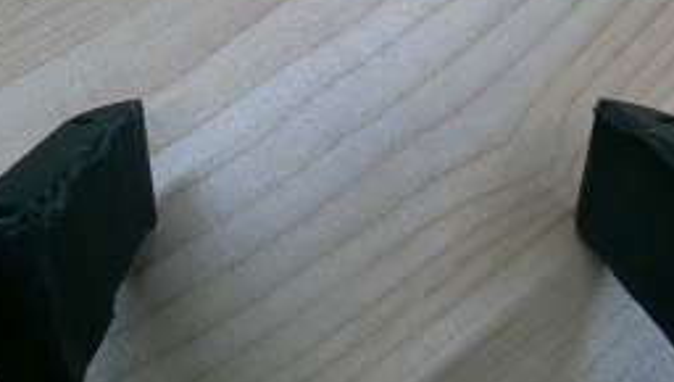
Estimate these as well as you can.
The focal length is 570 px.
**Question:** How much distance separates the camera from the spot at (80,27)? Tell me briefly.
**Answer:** 12.0 centimetres, roughly.

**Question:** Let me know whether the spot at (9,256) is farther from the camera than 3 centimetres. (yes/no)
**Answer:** yes

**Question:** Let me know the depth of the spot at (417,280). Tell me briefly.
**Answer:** 10.5 centimetres or so.

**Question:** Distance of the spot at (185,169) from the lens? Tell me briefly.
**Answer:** About 11.0 centimetres.

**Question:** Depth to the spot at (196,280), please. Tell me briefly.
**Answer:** It's 10.4 centimetres away.

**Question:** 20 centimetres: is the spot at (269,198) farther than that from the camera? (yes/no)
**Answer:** no

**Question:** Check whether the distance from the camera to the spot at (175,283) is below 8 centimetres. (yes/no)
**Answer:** no

